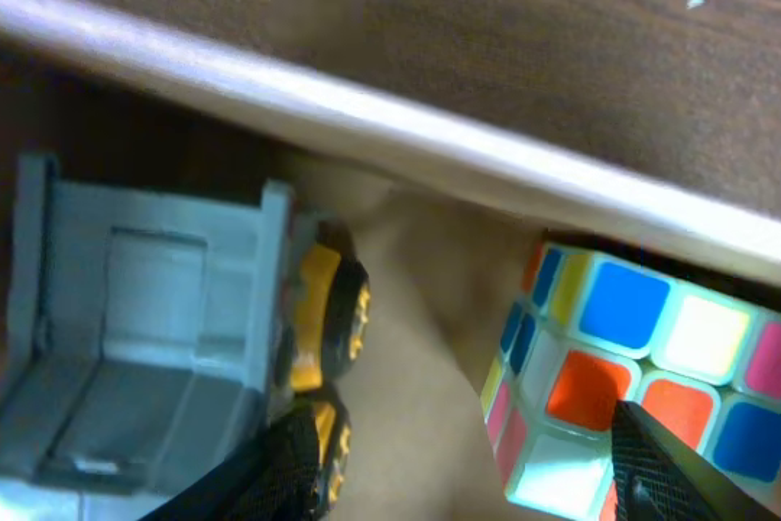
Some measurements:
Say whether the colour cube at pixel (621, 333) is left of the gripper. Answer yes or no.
no
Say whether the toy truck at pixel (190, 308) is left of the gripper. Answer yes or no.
yes
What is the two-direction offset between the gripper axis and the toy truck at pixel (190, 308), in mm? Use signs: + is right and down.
-54, -22
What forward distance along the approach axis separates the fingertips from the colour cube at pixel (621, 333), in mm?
16
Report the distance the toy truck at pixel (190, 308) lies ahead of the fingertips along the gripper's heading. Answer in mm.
11
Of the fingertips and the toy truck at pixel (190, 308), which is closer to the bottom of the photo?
the fingertips
